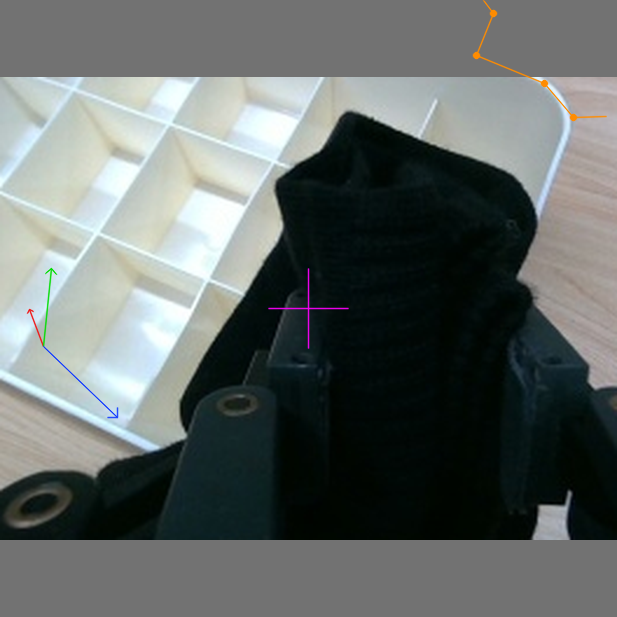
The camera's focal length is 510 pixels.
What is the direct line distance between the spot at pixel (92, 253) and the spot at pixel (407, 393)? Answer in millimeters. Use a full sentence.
The distance of the spot at pixel (92, 253) from the spot at pixel (407, 393) is about 196 millimeters.
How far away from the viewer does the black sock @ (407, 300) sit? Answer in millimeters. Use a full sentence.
The camera sees the black sock @ (407, 300) at a depth of 76 millimeters.
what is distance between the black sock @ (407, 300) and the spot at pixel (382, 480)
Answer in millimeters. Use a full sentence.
As the crow flies, the black sock @ (407, 300) to the spot at pixel (382, 480) is 28 millimeters.
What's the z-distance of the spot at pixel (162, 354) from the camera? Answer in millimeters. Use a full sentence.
By my estimate, the spot at pixel (162, 354) is 262 millimeters from the camera.
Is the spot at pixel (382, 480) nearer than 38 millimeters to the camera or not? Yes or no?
No.
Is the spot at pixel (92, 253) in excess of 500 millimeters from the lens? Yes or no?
No.
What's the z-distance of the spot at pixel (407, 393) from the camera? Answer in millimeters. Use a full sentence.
The camera sees the spot at pixel (407, 393) at a depth of 77 millimeters.
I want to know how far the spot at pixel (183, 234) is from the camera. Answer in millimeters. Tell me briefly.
The spot at pixel (183, 234) sits 281 millimeters from the camera.
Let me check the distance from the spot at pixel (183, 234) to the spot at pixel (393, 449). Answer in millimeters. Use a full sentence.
From the spot at pixel (183, 234) to the spot at pixel (393, 449) it is 227 millimeters.
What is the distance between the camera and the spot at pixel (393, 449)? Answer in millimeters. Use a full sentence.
Looking through the camera, the spot at pixel (393, 449) is about 78 millimeters away.
